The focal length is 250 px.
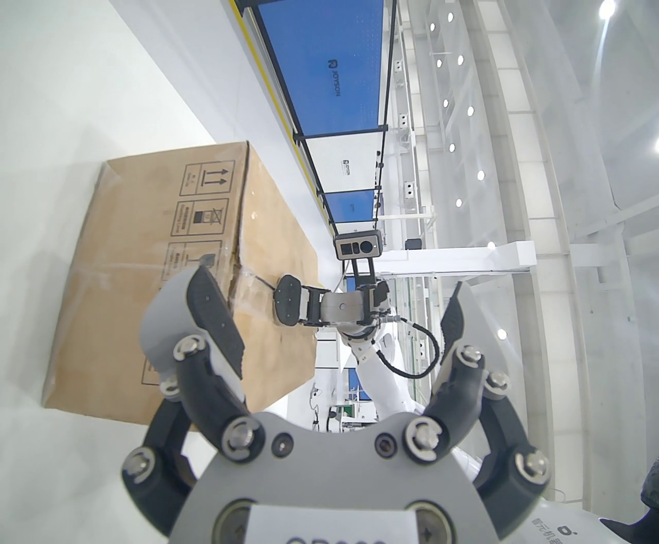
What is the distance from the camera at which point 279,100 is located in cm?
247.9

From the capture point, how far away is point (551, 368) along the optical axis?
4.40 meters

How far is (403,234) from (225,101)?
6.09 metres

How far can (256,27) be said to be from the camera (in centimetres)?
190.3

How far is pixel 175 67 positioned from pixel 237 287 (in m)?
1.52

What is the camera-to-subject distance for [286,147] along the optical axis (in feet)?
9.04

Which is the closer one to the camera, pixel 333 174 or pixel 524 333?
pixel 333 174

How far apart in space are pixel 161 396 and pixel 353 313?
20.0 cm

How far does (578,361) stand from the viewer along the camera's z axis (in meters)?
4.29

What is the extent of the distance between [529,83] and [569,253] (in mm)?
3820

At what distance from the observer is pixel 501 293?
5927 millimetres

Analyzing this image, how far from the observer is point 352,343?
1.247 ft

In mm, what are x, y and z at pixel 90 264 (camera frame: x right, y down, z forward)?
(-215, -7, 204)

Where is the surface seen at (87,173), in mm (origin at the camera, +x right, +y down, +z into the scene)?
(-243, -97, 225)

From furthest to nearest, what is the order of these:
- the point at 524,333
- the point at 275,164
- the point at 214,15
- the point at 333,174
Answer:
the point at 524,333
the point at 333,174
the point at 275,164
the point at 214,15

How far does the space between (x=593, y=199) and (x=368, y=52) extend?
4860 mm

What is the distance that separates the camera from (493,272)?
5.50 metres

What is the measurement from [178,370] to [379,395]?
1.322ft

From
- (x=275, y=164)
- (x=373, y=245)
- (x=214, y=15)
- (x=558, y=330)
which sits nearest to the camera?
(x=373, y=245)

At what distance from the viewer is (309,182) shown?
375.5cm

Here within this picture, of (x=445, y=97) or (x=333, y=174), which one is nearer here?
(x=333, y=174)

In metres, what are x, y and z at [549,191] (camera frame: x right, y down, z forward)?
(4.501, -1.693, 4.932)
